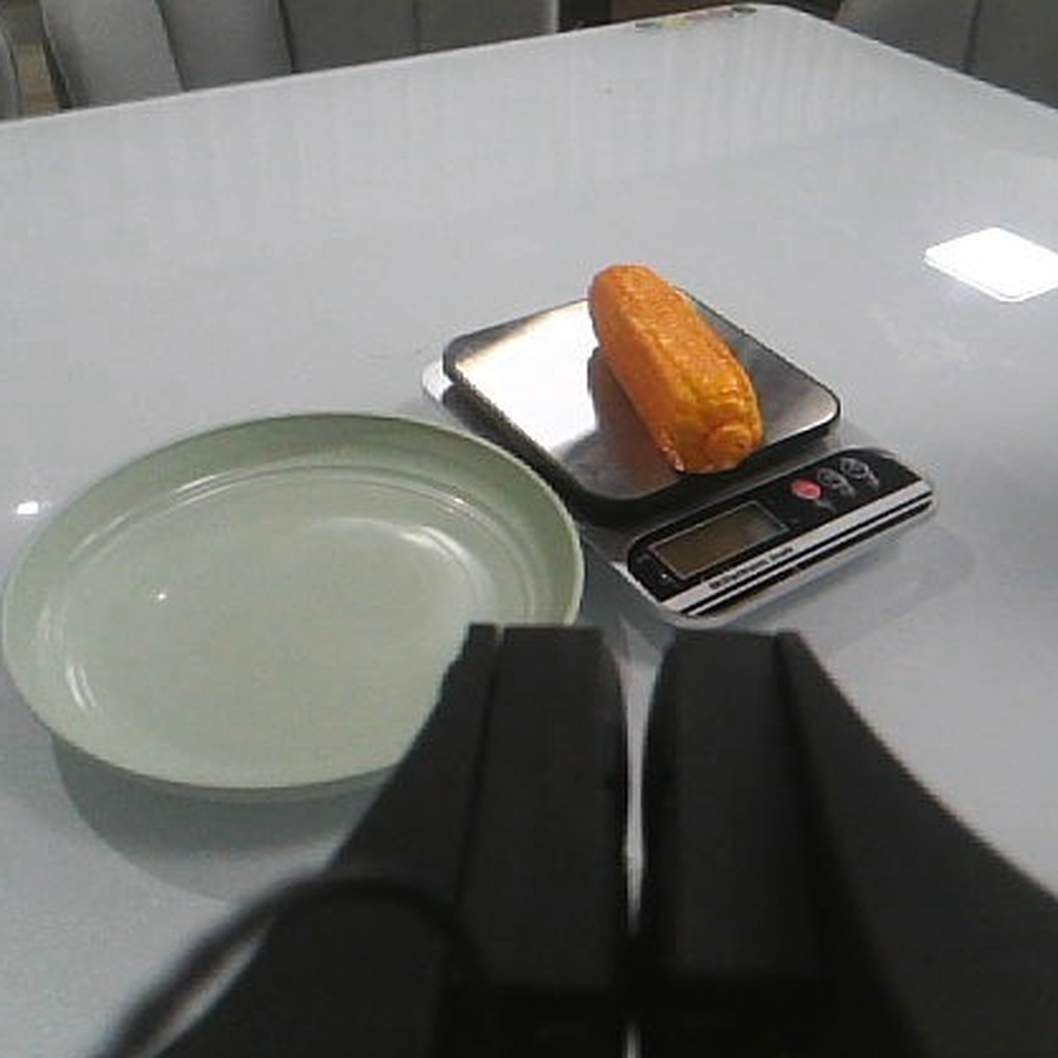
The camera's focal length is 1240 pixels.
With sorted(objs, key=lambda o: -o.x), would the scale at pixel <704, 545> appear after or before a detection at the image's centre column? -> Before.
The corn never gets reached by a sideways scan starting at the image centre if the scan goes which way, right or left? -> Left.
